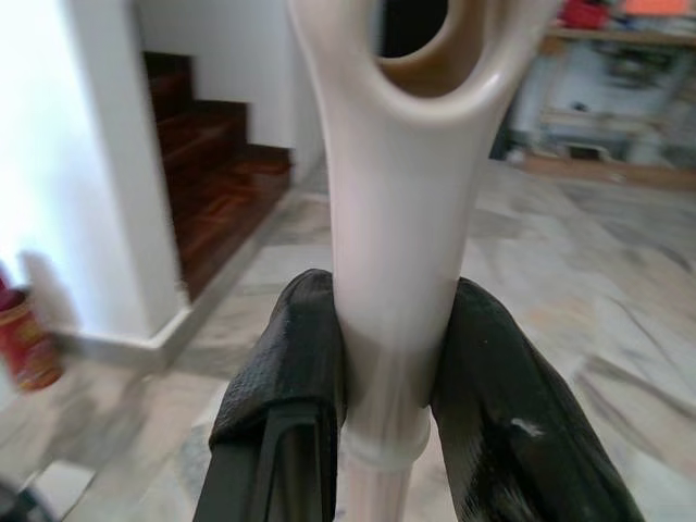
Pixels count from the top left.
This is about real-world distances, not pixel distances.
<question>Based on this photo, what's the distance between pixel (x=117, y=30) and pixel (x=3, y=371)? A rough figure will do.</question>
<answer>784 millimetres</answer>
<question>Based on this photo, what's the distance between pixel (x=125, y=322) and pixel (x=668, y=402)? A rough figure will do.</question>
<answer>1225 millimetres</answer>
<question>Based on this photo, what's the distance between pixel (x=11, y=135) and pixel (x=16, y=261)? A rough figure will do.</question>
<answer>284 millimetres</answer>
<question>So how far away from us is pixel (x=117, y=30) in this picture? A rough figure will do.</question>
<answer>761 millimetres</answer>
<question>In this image, which is closer: pixel (x=668, y=402) or pixel (x=376, y=260)?</question>
<answer>pixel (x=376, y=260)</answer>
<question>What distance separates pixel (x=3, y=371) from the camera? A rough figure will do.</question>
<answer>991 millimetres</answer>
<question>Guess how far pixel (x=11, y=135) is from the lens. A rough figure will do.</question>
<answer>794 millimetres</answer>
